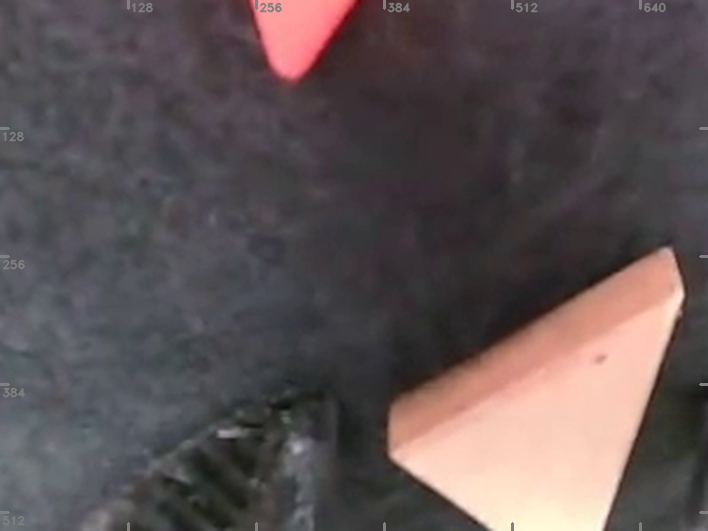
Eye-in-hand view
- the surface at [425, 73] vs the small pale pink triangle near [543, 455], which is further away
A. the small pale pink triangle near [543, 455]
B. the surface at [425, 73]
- A.
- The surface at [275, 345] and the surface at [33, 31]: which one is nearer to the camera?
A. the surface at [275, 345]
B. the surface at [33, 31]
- B.
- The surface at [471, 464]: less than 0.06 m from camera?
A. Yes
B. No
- B.
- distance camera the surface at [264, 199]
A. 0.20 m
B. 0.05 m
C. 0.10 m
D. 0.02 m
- C.
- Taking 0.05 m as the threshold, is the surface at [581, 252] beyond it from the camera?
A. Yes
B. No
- A.
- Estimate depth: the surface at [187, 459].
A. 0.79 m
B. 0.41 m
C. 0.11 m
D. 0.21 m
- C.
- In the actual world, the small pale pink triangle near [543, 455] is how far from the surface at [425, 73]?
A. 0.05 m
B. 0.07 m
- A.
